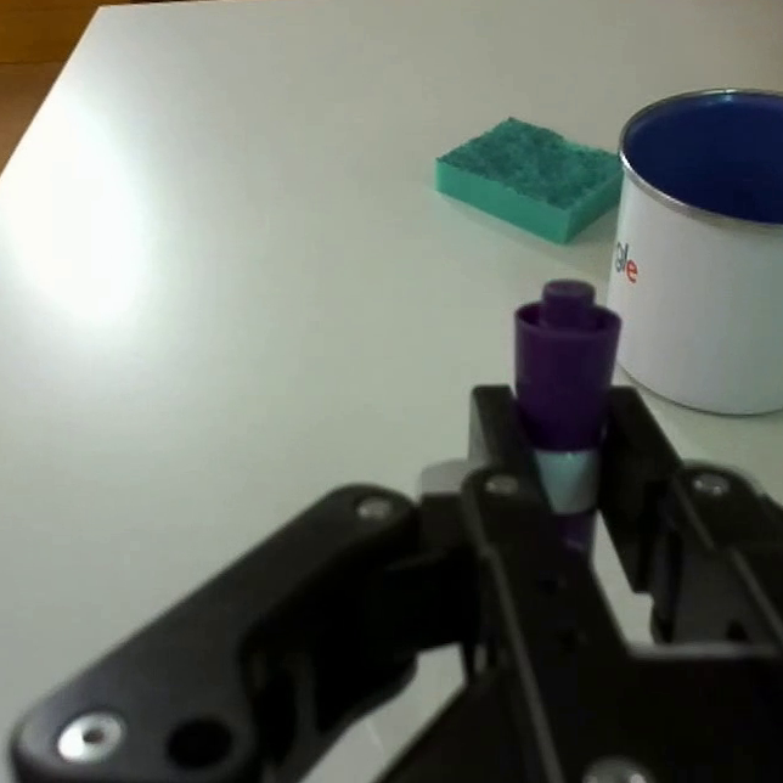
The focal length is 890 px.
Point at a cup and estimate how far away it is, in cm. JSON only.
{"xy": [737, 298], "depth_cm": 30.9}
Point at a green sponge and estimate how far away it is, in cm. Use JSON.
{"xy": [528, 175], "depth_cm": 45.7}
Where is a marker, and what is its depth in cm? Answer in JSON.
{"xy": [565, 365], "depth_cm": 15.4}
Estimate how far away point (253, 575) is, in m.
0.106
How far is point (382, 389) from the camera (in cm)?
36.2
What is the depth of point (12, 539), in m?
0.308
